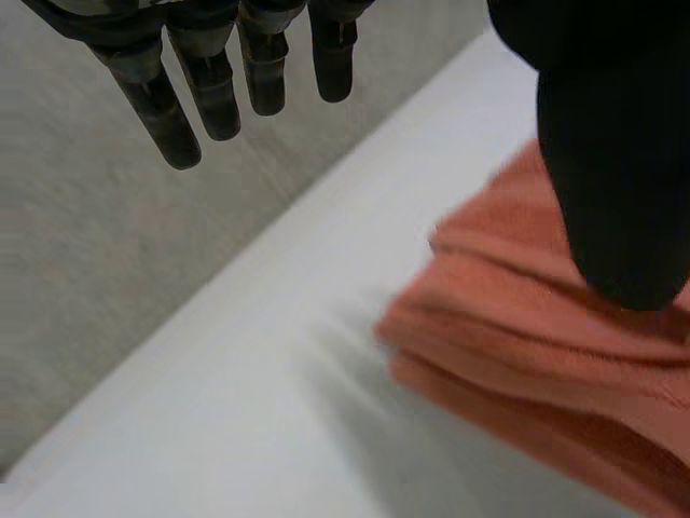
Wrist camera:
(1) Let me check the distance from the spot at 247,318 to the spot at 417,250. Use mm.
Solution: 210
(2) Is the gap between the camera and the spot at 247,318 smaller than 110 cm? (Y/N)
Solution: Y
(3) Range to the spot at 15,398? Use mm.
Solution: 576
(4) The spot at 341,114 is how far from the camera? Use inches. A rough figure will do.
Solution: 28
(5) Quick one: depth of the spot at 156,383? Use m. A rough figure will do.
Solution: 0.48
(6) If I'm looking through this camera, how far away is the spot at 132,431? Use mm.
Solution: 424
